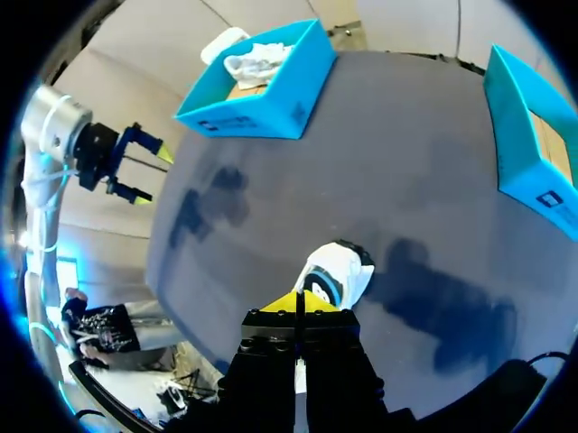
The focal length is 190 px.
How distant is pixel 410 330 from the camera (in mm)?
234

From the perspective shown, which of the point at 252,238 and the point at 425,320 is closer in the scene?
the point at 425,320

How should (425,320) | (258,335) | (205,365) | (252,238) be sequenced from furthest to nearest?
(205,365) → (252,238) → (425,320) → (258,335)

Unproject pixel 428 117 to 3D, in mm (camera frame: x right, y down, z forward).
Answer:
(243, -200, 263)

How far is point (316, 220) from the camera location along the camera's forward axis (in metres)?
0.330

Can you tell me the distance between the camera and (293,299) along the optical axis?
0.101 metres

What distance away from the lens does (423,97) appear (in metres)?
0.269

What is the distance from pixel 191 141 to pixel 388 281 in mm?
743

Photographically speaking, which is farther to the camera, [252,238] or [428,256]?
[252,238]

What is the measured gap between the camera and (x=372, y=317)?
265mm

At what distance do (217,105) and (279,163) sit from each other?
0.599ft

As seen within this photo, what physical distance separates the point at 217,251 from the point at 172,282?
0.909 feet

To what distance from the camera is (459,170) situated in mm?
233

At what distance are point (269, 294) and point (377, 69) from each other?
1.836ft

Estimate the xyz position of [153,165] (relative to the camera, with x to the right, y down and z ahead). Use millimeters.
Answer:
(-1129, -432, 1086)

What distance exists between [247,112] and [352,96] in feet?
0.732

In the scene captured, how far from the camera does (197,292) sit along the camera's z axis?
0.439m

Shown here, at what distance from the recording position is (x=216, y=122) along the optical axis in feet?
1.254

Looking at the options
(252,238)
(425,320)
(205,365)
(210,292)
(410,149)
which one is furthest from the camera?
(205,365)

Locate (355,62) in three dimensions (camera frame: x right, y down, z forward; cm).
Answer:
(13.8, -40.8, 34.4)

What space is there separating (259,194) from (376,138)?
25.8cm

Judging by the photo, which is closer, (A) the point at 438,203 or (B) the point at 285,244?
(A) the point at 438,203

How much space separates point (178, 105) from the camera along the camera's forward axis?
3.828 feet
